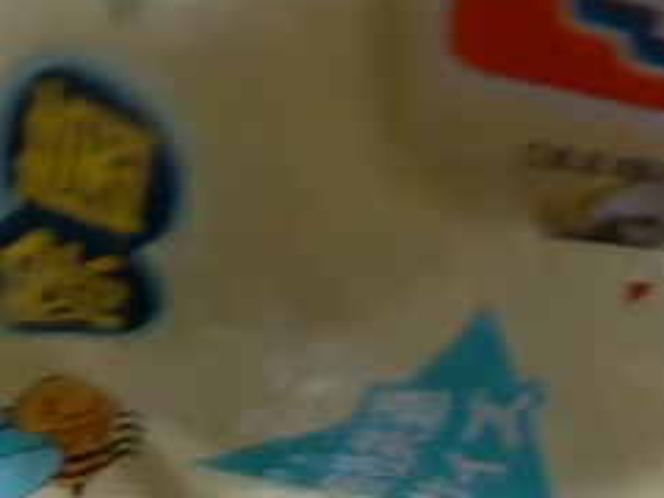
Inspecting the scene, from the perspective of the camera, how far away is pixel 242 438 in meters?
0.09

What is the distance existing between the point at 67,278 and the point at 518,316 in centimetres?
4.2

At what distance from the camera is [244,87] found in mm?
76

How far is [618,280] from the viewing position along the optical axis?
3.19 inches

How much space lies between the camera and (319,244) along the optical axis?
0.268 feet

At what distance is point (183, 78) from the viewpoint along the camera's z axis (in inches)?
3.02

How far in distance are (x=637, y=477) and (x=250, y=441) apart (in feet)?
0.13

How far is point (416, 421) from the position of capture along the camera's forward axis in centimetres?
8.8

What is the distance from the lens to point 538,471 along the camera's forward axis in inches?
3.55

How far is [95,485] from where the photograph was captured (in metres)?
0.10

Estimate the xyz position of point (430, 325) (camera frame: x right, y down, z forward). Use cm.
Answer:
(0.9, 0.7, 8.4)

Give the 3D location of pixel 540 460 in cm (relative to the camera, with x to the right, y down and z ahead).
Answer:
(2.1, 2.2, 9.0)

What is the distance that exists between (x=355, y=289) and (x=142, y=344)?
21 mm

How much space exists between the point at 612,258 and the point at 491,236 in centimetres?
1.1

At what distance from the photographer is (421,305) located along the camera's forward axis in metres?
0.08

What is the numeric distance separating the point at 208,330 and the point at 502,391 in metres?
0.03

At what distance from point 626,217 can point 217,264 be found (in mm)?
37

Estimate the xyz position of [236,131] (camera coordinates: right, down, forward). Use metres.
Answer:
(-0.008, -0.010, 0.078)
